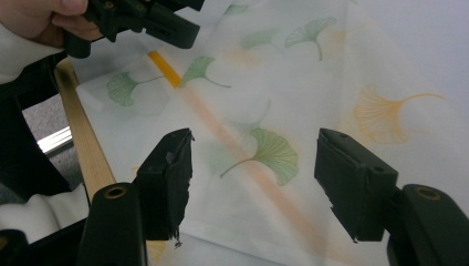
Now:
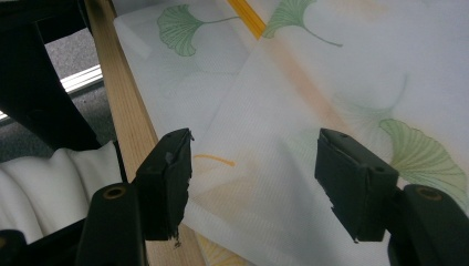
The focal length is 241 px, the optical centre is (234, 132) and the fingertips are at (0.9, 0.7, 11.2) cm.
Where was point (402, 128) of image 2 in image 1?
[263, 133]
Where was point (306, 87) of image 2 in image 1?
[206, 115]
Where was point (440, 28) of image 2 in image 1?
[292, 69]
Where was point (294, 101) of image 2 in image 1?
[198, 125]
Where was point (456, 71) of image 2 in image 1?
[299, 95]
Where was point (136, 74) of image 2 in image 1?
[93, 122]
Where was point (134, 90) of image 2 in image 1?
[93, 135]
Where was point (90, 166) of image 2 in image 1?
[62, 205]
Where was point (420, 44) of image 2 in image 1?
[280, 81]
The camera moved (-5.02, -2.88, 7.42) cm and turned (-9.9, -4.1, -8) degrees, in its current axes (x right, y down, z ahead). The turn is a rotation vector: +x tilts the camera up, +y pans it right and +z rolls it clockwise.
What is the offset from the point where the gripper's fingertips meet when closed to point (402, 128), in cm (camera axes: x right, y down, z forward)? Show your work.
In image 1: (263, 133)
Lens distortion: small
Without the rotation = (263, 133) rotated by (9.9, 4.1, 8) degrees = (284, 96)
Parallax in x = 284 - 402 = -118 px
Pixels from centre = 284 - 234 = 50 px
Depth = (focal length * move right - pixels from centre * move ahead) / parallax = (241 * (-5.02) - 50 * 7.42) / (-118) = (-1209.82 - 371) / (-118) = -1580.82 / (-118) = 13.4 cm
Right of the camera = (x - centre x) * depth / focal length = (402 - 234) * 13.4 / 241 = 9.3 cm
Down from the camera = (y - centre y) * depth / focal length = (128 - 132) * 13.4 / 241 = -0.2 cm
Offset = (right, down, depth) - fingertips = (9.3, -0.2, 13.4) - (0.9, 0.7, 11.2) = (8.4, -0.9, 2.2) cm
Between the fingers? no
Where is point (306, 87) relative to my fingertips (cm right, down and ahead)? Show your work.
In image 1: (206, 115)
Lens distortion: small
Without the rotation = (206, 115) rotated by (9.9, 4.1, 8) degrees = (228, 70)
Parallax in x = 228 - 306 = -78 px
Pixels from centre = 228 - 234 = -6 px
Depth = (focal length * move right - pixels from centre * move ahead) / parallax = (241 * (-5.02) - (-6) * 7.42) / (-78) = (-1209.82 - (-44.52)) / (-78) = -1165.3 / (-78) = 14.9 cm
Right of the camera = (x - centre x) * depth / focal length = (306 - 234) * 14.9 / 241 = 4.5 cm
Down from the camera = (y - centre y) * depth / focal length = (87 - 132) * 14.9 / 241 = -2.8 cm
Offset = (right, down, depth) - fingertips = (4.5, -2.8, 14.9) - (0.9, 0.7, 11.2) = (3.6, -3.5, 3.7) cm
Between the fingers? no
